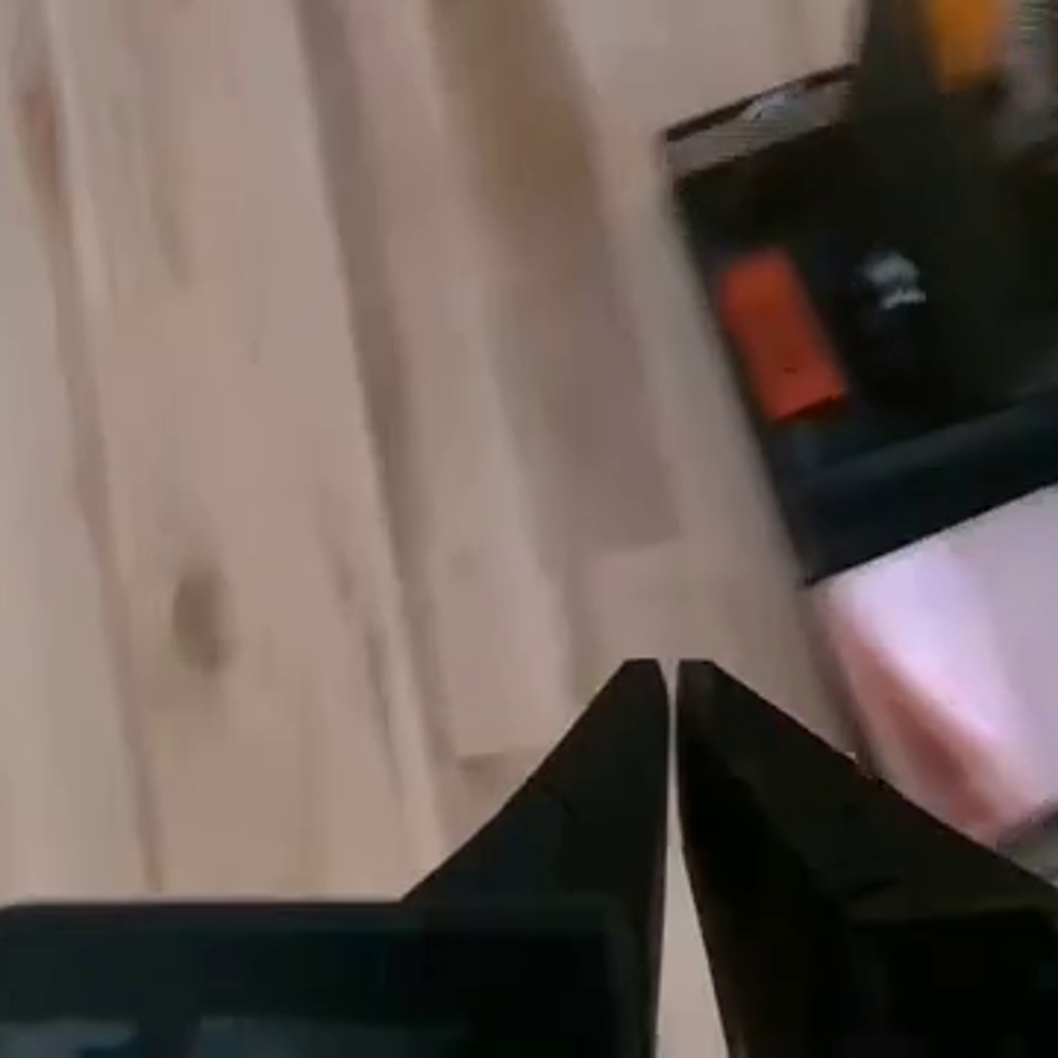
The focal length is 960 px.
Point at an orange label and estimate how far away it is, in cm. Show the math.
Location: (771, 324)
Edges: (745, 260), (808, 409)
Size in pixels = √((808 - 745)² + (409 - 260)²) = 162 px
Real size ≈ 4.7 cm
Distance = focal length × real size / size in pixels = 960 × 4.7 / 162 = 27.9 cm
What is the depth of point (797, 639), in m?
0.27
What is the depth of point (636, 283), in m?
0.28
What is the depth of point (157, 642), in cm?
29.3
